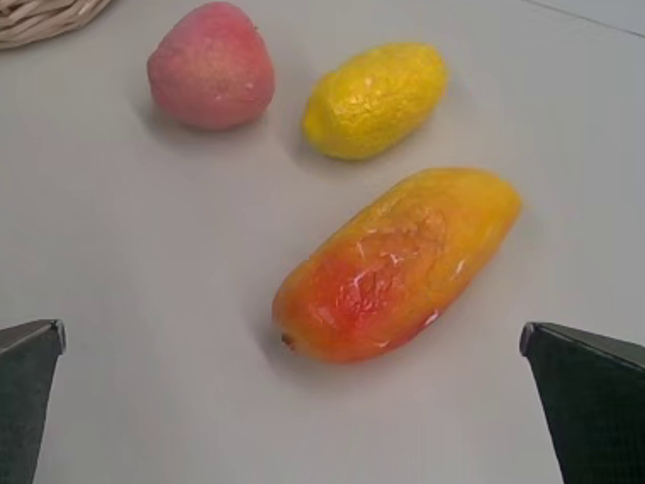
Give me the range from the camera to the spot at pixel 640,415.
Answer: 78 mm.
How far does the camera sit from the spot at pixel 586,19?
Answer: 392 mm.
How far is the spot at pixel 399,272 from me, looking through this camera?
Answer: 252 mm.
From the camera, how far is the spot at pixel 326,63?
Answer: 367 mm.
What's the spatial distance between the spot at pixel 586,19 and the spot at pixel 224,394?
Answer: 288 mm.
Who's farther from the camera here, the spot at pixel 228,68 or the spot at pixel 331,14?
Answer: The spot at pixel 331,14.
Checking: how far is the spot at pixel 224,394 from my camera right now?
Answer: 262 mm.
Q: distance between the spot at pixel 326,63 and the spot at pixel 228,68?
Answer: 73 mm.
